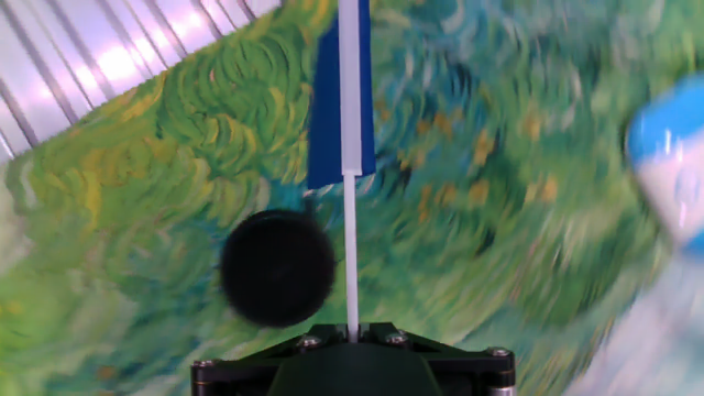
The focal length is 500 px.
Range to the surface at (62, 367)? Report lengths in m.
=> 0.41 meters
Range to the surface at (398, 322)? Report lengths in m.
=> 0.47 meters
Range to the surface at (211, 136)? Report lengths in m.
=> 0.47 meters
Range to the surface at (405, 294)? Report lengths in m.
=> 0.48 meters
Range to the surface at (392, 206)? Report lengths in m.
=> 0.49 meters
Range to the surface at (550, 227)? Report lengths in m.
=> 0.51 meters
